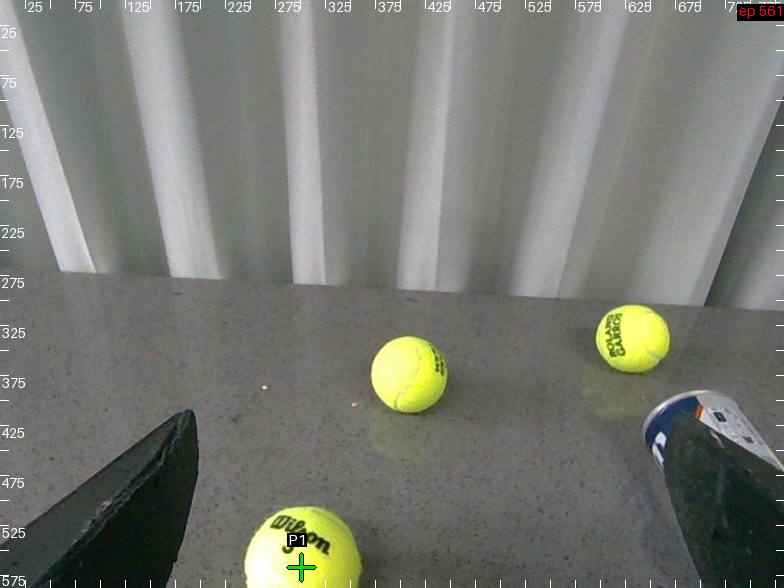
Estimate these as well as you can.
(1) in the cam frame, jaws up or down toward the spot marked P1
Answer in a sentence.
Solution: Head down to aim at the spot marked P1.
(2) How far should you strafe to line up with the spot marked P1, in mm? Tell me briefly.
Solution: Probably 49 millimeters to the left.
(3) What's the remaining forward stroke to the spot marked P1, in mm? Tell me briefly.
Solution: Looks like 126 millimeters.
